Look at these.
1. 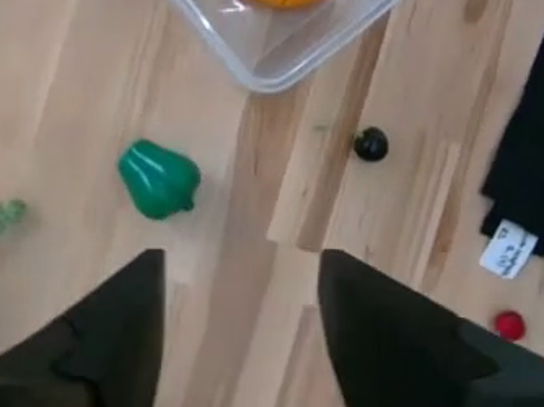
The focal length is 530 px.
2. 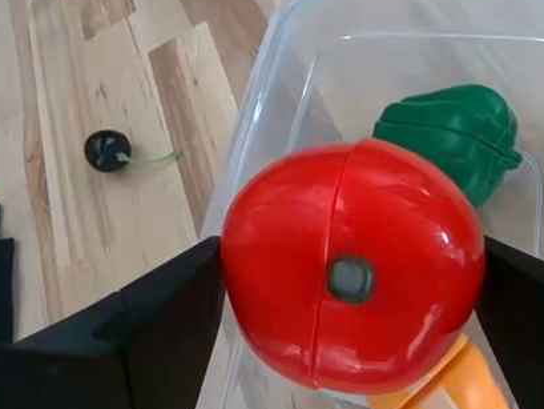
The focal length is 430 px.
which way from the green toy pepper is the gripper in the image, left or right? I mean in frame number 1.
right
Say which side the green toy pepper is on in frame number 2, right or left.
right
